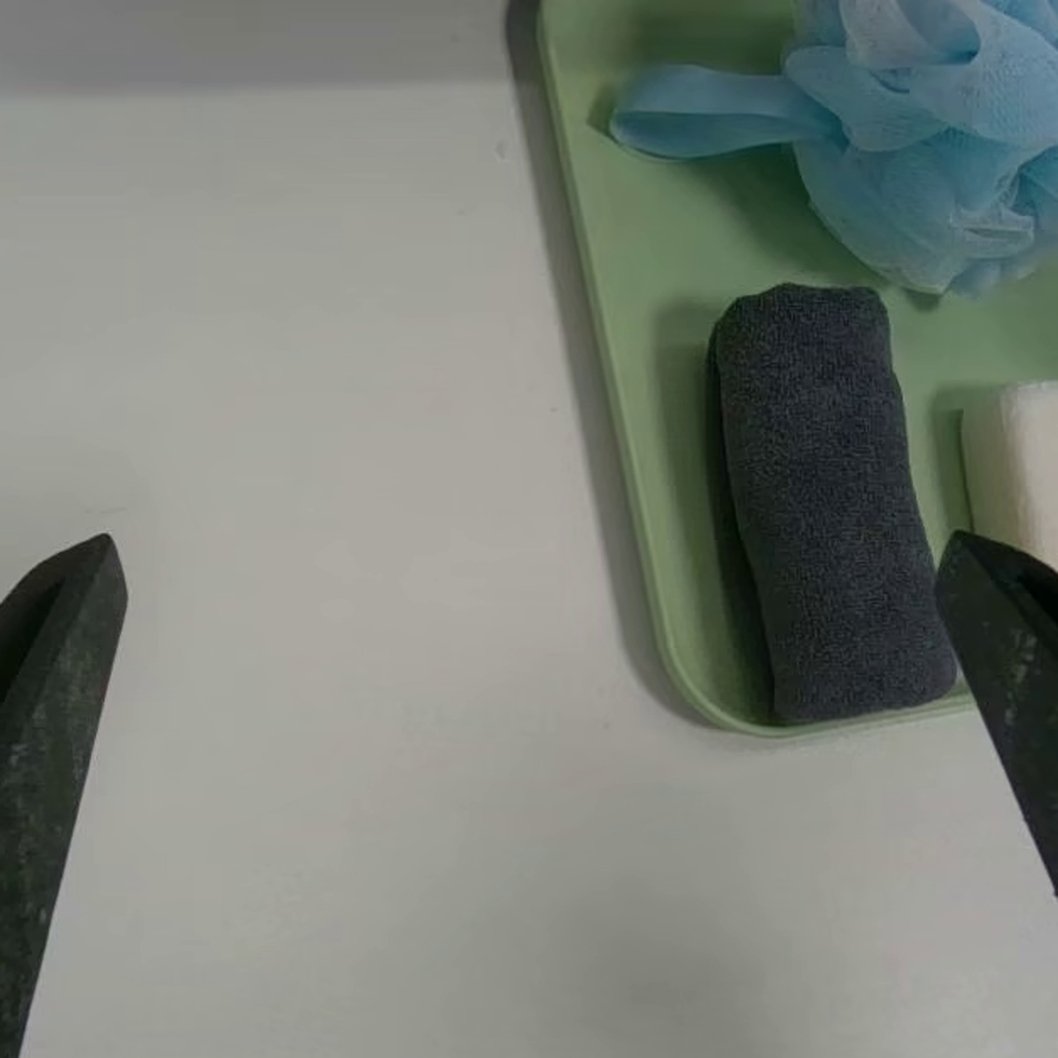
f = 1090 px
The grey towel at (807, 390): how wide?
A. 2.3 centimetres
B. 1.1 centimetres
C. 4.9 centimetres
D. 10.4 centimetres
C.
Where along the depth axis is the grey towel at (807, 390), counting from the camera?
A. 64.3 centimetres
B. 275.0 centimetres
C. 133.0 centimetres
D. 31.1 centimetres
D.
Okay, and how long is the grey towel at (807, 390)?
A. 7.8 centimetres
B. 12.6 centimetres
B.
